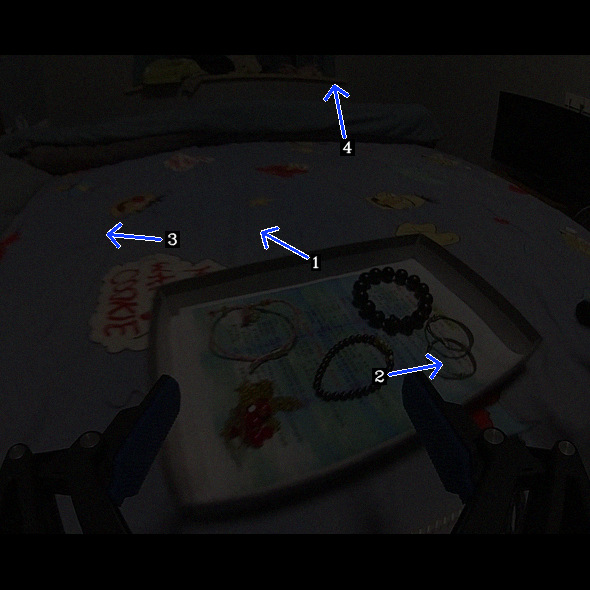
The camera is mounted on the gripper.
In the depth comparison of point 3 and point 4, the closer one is point 3.
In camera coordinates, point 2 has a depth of 0.220 metres.
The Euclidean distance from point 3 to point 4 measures 2.178 metres.
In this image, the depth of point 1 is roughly 0.397 metres.
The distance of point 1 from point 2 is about 0.281 metres.
